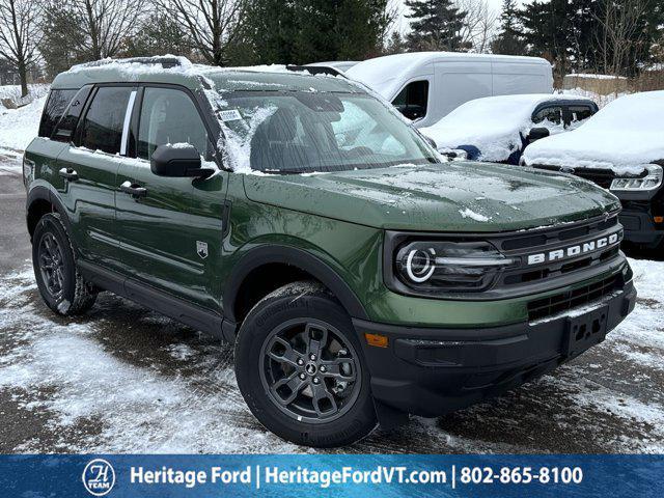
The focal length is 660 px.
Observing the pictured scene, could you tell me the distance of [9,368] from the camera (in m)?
4.17

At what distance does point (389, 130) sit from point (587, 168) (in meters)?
3.55

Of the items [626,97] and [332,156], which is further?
[626,97]

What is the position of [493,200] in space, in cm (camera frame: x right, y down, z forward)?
(72, -22, 297)

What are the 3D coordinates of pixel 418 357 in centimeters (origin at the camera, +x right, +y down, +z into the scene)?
(35, 44, 269)

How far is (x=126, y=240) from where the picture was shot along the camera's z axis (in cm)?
423

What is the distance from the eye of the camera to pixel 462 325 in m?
2.68

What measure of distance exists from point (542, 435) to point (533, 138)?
6.22 meters

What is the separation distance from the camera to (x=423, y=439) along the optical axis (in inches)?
130

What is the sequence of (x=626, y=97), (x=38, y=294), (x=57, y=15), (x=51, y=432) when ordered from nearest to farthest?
(x=51, y=432) < (x=38, y=294) < (x=626, y=97) < (x=57, y=15)

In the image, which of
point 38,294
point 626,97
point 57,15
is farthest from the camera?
point 57,15

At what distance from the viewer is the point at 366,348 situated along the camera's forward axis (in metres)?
2.81

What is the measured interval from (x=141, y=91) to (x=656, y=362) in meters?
3.76

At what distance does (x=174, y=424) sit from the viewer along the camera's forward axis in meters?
3.43

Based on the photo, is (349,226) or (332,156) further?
(332,156)

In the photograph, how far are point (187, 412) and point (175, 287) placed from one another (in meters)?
0.73

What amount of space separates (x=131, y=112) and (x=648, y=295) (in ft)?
14.6

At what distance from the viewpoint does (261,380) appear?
3.26 meters

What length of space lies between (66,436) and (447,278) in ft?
6.79

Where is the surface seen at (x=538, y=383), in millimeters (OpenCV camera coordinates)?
(1242, 806, 3969)

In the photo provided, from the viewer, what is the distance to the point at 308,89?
4137mm

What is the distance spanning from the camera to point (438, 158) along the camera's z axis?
4.27 metres

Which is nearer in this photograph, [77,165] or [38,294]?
[77,165]
